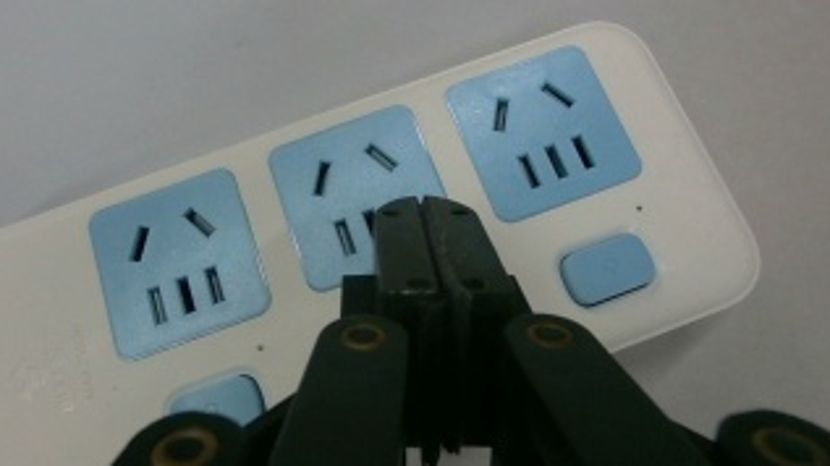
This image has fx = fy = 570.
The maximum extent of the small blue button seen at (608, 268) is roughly 1.8 cm.
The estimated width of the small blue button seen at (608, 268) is 1.0 cm.
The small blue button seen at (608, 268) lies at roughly 11.6 cm from the camera.
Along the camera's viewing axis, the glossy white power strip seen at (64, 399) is 11.6 cm out.
